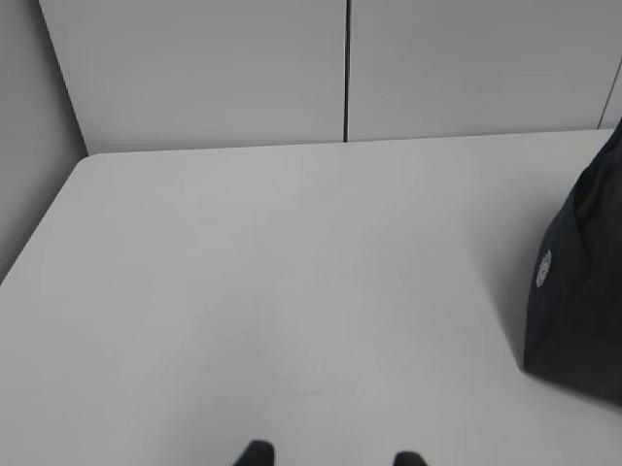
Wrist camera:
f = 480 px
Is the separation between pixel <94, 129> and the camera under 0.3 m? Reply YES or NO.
NO.
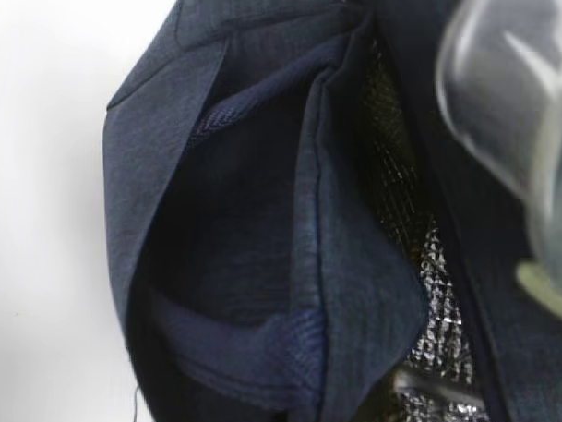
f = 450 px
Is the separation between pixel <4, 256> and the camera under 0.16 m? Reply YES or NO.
NO.
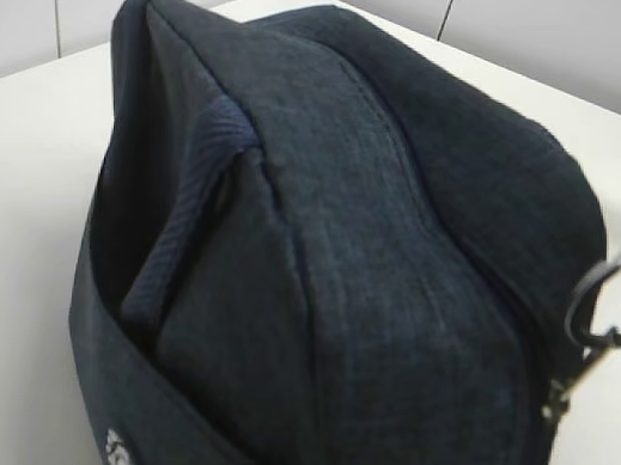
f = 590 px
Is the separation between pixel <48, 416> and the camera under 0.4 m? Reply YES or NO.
YES.
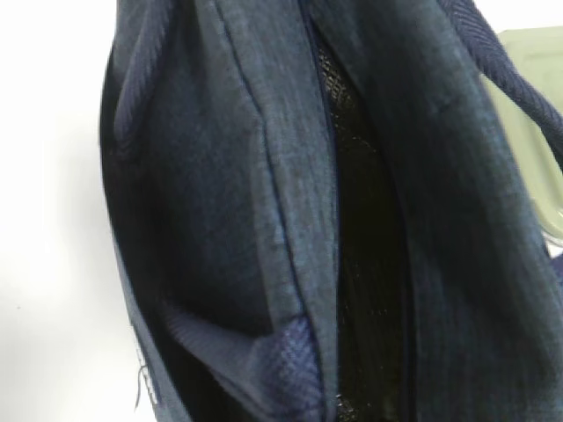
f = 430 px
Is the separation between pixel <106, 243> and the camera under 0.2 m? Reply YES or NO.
NO.
